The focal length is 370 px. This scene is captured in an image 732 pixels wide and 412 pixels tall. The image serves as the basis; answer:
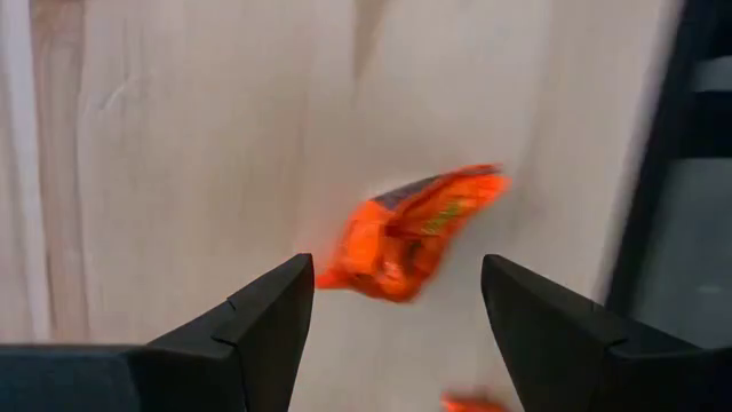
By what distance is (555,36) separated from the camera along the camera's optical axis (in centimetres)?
14.5

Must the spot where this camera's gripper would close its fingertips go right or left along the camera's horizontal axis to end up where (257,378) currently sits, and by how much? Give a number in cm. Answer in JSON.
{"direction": "left", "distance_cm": 2.9}

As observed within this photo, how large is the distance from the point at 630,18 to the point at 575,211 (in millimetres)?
81

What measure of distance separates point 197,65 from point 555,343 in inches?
5.30

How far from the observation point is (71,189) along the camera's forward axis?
0.130 metres

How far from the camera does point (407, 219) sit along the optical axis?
127 millimetres

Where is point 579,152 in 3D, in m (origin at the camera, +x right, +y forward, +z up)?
(0.091, 0.158, 0.024)

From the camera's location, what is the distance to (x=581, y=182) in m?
0.162

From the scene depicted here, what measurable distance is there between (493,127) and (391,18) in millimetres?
58

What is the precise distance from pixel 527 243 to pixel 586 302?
0.092 meters

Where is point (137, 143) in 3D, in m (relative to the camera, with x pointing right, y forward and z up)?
(-0.082, 0.130, 0.023)

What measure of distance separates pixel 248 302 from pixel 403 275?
6.2cm

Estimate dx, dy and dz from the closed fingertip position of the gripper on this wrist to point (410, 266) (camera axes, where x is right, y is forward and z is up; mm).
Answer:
(4, 17, 0)

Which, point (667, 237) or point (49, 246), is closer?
point (49, 246)

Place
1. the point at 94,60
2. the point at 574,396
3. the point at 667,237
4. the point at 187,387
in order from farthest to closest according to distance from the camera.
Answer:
the point at 667,237 → the point at 94,60 → the point at 574,396 → the point at 187,387

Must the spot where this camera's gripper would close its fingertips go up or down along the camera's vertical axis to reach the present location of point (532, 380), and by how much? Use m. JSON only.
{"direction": "down", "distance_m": 0.018}

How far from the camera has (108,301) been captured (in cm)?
14.0

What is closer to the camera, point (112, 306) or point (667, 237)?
point (112, 306)

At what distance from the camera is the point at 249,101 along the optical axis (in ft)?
0.436

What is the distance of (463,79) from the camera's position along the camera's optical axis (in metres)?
0.144

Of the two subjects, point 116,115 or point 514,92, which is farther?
point 514,92

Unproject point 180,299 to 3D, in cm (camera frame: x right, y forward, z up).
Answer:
(-7.4, 14.5, -3.5)

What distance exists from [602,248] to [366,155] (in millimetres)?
120

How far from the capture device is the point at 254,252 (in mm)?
145

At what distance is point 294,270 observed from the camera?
90 millimetres

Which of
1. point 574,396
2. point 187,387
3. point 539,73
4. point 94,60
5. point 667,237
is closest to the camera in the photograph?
point 187,387

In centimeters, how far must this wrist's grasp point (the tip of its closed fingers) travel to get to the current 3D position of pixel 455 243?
5.6
